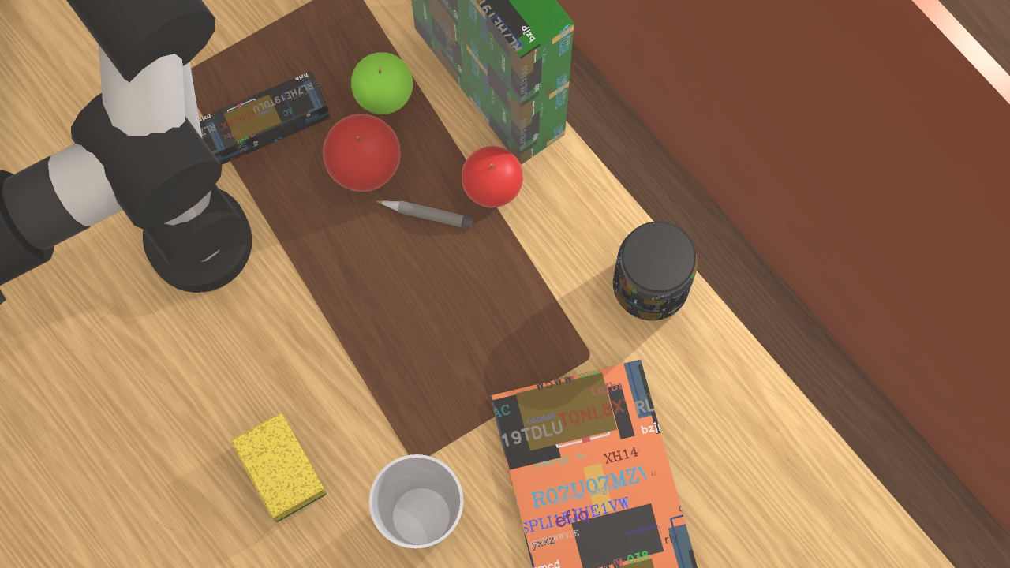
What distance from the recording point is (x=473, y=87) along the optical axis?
1.900 meters

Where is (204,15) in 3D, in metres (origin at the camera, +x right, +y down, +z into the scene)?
(-0.225, -0.201, 1.380)

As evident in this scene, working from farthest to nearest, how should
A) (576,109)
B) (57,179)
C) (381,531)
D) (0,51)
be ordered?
(576,109) → (0,51) → (381,531) → (57,179)

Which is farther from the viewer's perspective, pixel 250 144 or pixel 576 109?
pixel 576 109

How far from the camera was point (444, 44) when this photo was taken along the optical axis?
6.207ft

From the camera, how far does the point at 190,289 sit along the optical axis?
1.881m

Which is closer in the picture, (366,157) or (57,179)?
(57,179)

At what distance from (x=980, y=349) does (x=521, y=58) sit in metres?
0.893

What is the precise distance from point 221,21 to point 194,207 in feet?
1.066

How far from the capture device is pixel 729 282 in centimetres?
275.6

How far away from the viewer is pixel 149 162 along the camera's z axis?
1.406 meters

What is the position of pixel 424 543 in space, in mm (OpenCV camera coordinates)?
(-80, 256, 1824)

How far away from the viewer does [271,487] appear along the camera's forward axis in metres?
1.808

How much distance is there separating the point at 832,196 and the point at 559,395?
2.158 ft

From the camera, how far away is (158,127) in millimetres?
1413

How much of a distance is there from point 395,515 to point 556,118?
1.414 ft

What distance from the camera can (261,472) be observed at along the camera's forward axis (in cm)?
181.2
